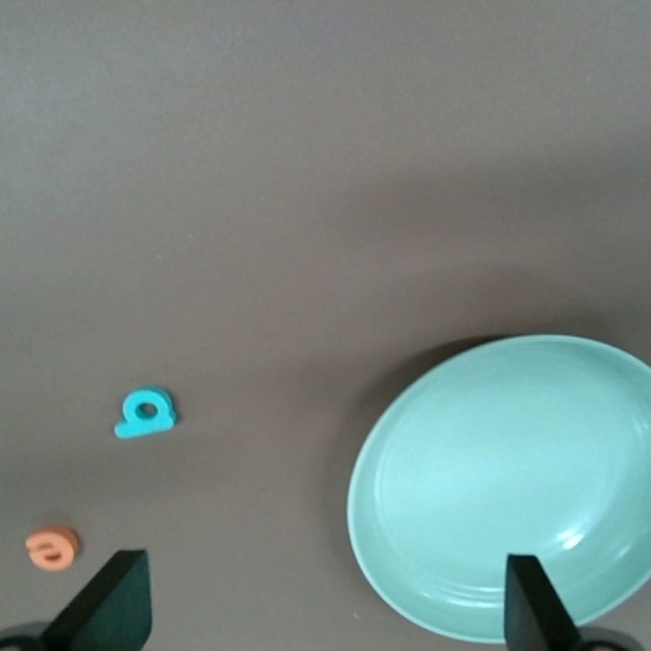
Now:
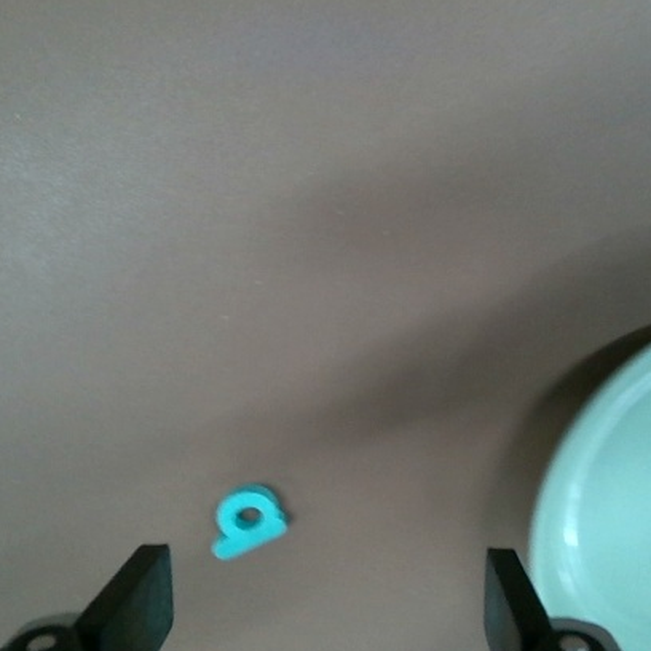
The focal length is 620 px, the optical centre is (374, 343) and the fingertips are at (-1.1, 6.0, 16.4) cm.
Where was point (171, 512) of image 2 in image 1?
[88, 394]
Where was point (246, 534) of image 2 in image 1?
[142, 423]
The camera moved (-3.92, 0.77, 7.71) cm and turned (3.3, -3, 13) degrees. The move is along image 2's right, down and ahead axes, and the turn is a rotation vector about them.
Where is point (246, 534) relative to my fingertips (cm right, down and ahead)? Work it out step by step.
Same point in image 1: (142, 423)
Lens distortion: small
Without the rotation = (142, 423) rotated by (-3.3, 3, -13) degrees = (203, 504)
Shift in x = 203 - 246 = -43 px
Pixels from centre = 203 - 374 = -171 px
Depth = (focal length * move right - pixels from centre * move ahead) / shift = (620 * (-3.92) - (-171) * 7.71) / (-43) = (-2430.4 - (-1318.41)) / (-43) = -1111.99 / (-43) = 25.9 cm
Right of the camera = (x - centre x) * depth / focal length = (246 - 374) * 25.9 / 620 = -5.3 cm
Down from the camera = (y - centre y) * depth / focal length = (534 - 343) * 25.9 / 620 = 8.0 cm
Offset = (right, down, depth) - fingertips = (-5.3, 8.0, 25.9) - (-1.1, 6.0, 16.4) = (-4.2, 2.0, 9.5) cm
If I closed now, would that point be between the fingertips? no
